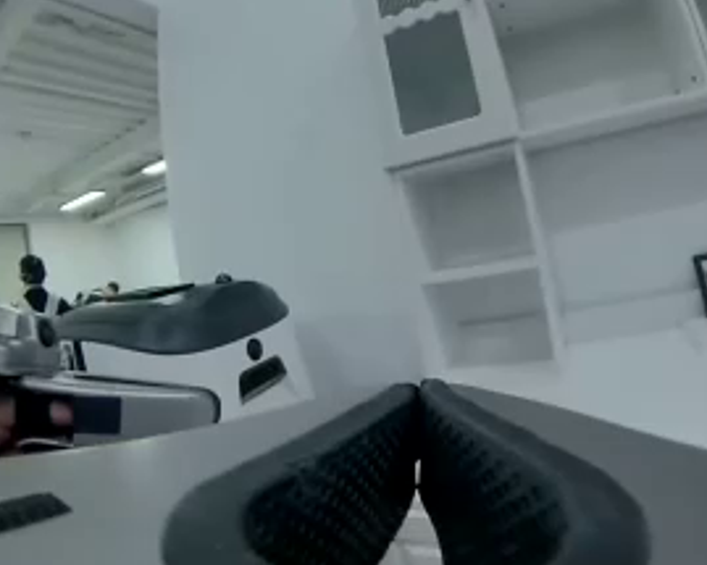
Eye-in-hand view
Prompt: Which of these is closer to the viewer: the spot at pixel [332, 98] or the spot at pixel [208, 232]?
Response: The spot at pixel [332, 98]

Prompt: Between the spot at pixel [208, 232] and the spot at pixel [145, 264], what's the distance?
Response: 478.5 cm

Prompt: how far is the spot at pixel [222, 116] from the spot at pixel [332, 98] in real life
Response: 53.2 cm

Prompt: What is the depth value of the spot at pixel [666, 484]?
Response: 5.7 cm

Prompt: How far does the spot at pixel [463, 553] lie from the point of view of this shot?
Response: 9.7 cm

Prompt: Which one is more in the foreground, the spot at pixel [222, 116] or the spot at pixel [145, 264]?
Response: The spot at pixel [222, 116]

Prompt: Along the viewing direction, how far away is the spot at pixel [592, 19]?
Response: 73.9 cm

